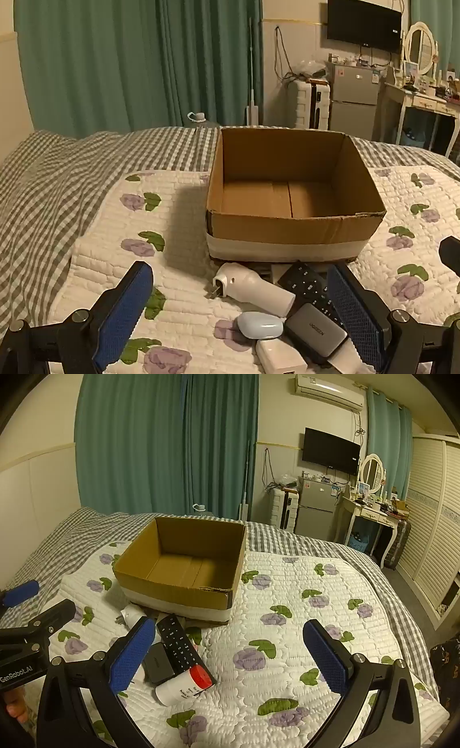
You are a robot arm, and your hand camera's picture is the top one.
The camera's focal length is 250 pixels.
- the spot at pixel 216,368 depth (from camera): 0.189 m
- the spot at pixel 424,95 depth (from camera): 1.472 m
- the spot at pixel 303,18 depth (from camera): 1.742 m
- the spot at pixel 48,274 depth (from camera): 0.239 m
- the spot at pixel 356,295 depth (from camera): 0.079 m
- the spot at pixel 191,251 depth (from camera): 0.346 m
